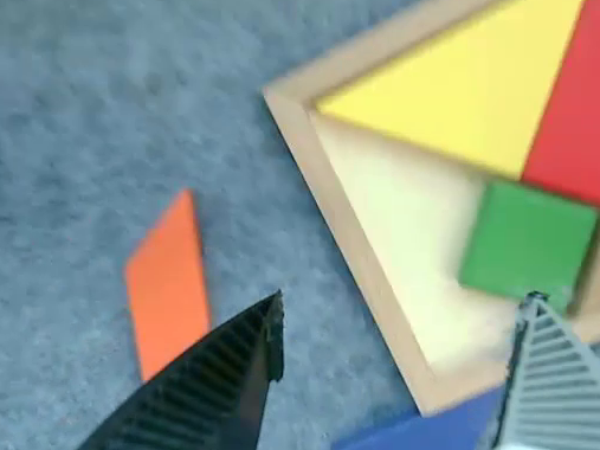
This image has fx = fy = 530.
**Question:** What is the distance between the camera and the spot at [509, 182]? I need it in m.
**Answer:** 0.175 m

**Question:** I'd like the distance from the camera to the spot at [251, 7]. I need it in m.
**Answer:** 0.181 m

**Question:** Can you tell me which is farther away, the spot at [204, 407] or the spot at [481, 102]?
**Answer:** the spot at [481, 102]

**Question:** What distance separates the spot at [91, 139] from the camera? I need it in m.
**Answer:** 0.192 m

**Question:** How far off is the spot at [405, 158] from the spot at [251, 7]? I need it in m.
**Answer:** 0.072 m

**Question:** Tell me the distance between the spot at [509, 182] and the spot at [204, 407]. I need it in m.
**Answer:** 0.127 m

**Question:** In this picture, how far from the camera is the spot at [276, 431]? I need it in m.
**Answer:** 0.200 m

